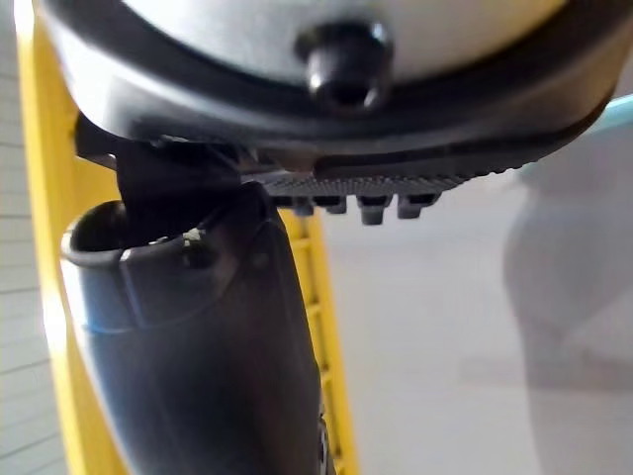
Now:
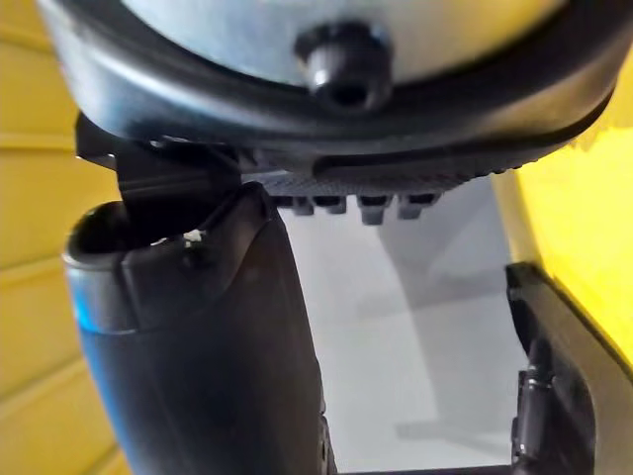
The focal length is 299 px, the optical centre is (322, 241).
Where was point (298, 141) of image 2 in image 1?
on the gripper
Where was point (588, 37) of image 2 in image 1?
on the gripper
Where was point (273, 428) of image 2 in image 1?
on the gripper
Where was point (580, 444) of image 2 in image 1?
out of view
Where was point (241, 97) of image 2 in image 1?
moved
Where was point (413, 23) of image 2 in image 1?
moved
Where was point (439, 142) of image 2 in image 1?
on the gripper
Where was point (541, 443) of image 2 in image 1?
out of view
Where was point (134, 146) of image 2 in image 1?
on the gripper
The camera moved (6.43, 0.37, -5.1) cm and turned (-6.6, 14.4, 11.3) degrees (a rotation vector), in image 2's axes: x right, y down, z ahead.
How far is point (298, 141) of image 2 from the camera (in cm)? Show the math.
In image 1: it moves with the camera, so can't triangulate
Depth ≈ 6.1 cm
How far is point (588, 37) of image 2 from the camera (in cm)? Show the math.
In image 1: it moves with the camera, so can't triangulate
Depth ≈ 5.0 cm
